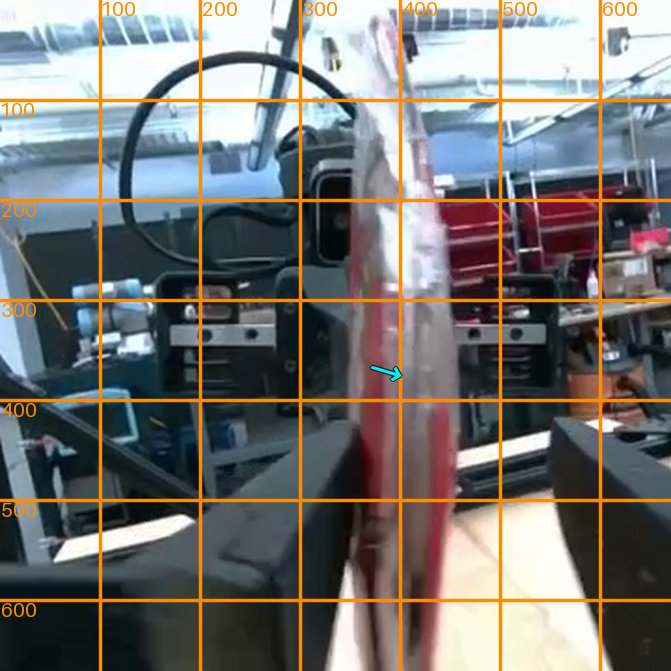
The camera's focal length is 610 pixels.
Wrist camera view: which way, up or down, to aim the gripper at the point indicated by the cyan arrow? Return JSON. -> {"result": "up"}
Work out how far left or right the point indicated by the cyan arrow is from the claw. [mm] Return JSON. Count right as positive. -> {"right_mm": -9}
